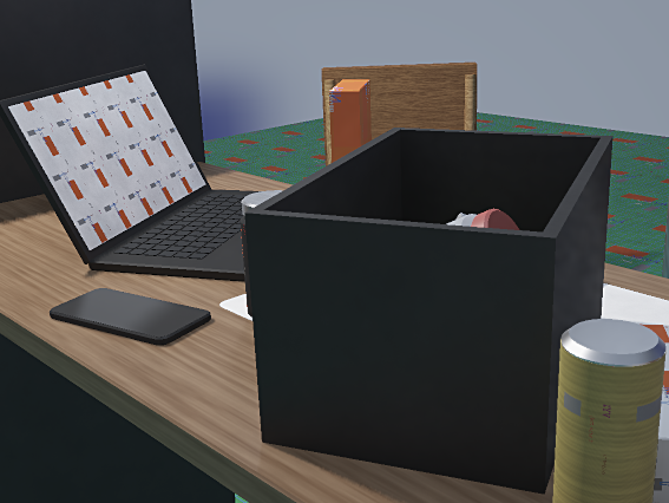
(1) Please estimate how far the phone at (131,315) lies from the can at (607,431). Measure in mm. Roughly is fine.
Solution: Estimated: 519 mm.
(2) depth from camera for the can at (607,431)
Measure in mm. Roughly is fine.
Solution: Depth: 449 mm.
(3) From the camera's point of view, is the phone at (131,315) more than 1200 mm away?
Solution: no
(4) Tell me which of the spot at pixel (155,380) and the spot at pixel (129,154) is more distant from the lens.
Solution: The spot at pixel (129,154) is further away.
(5) What depth would a depth sensor at the camera report for the laptop at (126,178) (mm)? Roughly is fine.
Solution: The depth is 1114 mm.
